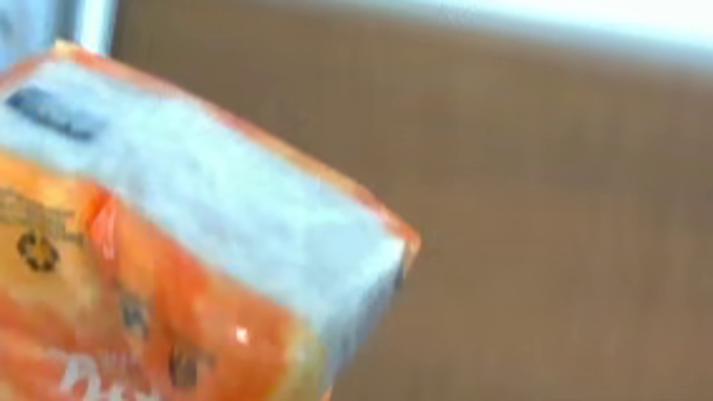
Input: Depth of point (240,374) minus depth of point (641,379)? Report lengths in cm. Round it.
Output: -25 cm
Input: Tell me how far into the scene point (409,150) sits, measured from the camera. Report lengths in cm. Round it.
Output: 34 cm
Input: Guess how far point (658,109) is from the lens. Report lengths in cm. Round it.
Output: 37 cm
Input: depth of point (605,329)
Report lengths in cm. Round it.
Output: 33 cm
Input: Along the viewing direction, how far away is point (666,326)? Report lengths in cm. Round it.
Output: 34 cm
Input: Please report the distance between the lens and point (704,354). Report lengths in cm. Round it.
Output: 34 cm
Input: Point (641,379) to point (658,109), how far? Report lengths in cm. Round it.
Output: 12 cm
